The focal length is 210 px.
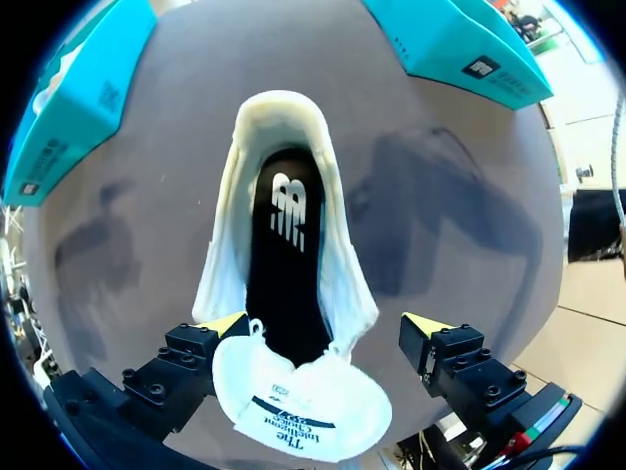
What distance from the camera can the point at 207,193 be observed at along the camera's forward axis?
18.9cm

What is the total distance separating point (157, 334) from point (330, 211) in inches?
9.90

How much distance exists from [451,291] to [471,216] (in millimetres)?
108

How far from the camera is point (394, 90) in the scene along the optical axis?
21.1 cm

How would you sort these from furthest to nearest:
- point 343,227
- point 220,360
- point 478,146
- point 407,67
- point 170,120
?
1. point 478,146
2. point 407,67
3. point 170,120
4. point 343,227
5. point 220,360

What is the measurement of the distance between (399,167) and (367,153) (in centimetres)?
4.1

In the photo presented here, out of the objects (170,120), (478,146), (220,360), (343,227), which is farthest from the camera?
(478,146)

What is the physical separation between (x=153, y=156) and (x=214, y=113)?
8.6cm

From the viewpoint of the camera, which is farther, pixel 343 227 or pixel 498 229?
pixel 498 229

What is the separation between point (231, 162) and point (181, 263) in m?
0.138

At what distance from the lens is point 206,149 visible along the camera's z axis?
187mm

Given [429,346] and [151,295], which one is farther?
[151,295]

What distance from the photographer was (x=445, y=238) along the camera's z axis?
8.90 inches

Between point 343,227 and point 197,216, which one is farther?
point 197,216

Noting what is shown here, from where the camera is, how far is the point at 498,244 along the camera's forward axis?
9.58 inches

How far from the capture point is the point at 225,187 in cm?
11.5

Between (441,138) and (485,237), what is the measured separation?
0.160 metres

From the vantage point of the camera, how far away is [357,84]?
8.05 inches

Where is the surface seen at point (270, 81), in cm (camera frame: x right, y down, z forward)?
(-5.2, -17.6, 19.2)

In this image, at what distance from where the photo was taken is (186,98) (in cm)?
17.9

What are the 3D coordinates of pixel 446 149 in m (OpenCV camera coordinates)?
(0.176, -0.116, 0.223)

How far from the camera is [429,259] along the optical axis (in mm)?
224

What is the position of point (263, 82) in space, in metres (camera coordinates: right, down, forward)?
(-0.060, -0.174, 0.191)
